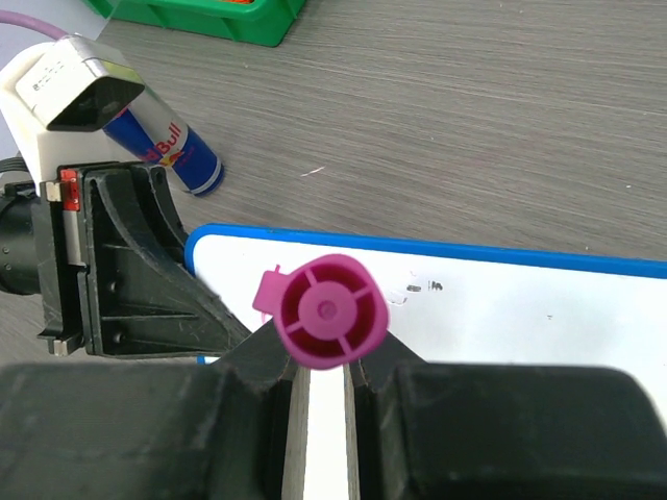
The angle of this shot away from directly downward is 26°.
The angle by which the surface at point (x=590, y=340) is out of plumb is 56°.
